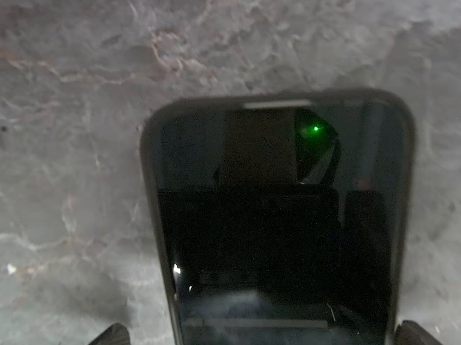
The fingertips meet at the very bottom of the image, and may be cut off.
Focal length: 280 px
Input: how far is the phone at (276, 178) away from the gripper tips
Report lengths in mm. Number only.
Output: 54
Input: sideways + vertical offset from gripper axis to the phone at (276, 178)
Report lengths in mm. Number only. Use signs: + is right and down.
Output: 4, -51
